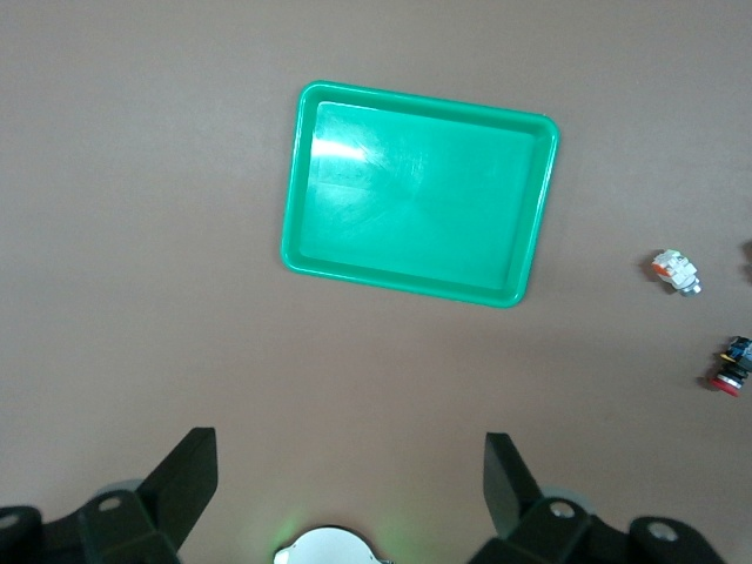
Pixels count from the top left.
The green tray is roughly 13.2 inches across.
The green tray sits 24.5 inches from the camera.
